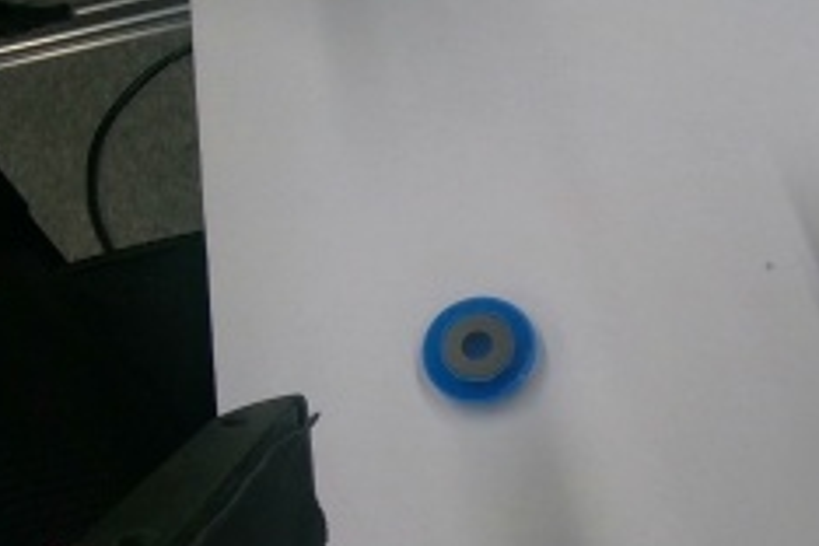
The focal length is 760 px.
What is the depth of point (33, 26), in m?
1.087
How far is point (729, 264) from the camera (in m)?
0.203
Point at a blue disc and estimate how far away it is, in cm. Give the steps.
Pixel: (481, 351)
Edge pixels: (425, 350), (533, 350)
Size in pixels = 533 - 425 = 108 px
Physical size ≈ 2.8 cm
Distance from the camera = focal length · physical size / size in pixels = 760 · 2.8 / 108 = 19.7 cm
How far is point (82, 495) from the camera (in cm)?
22.1
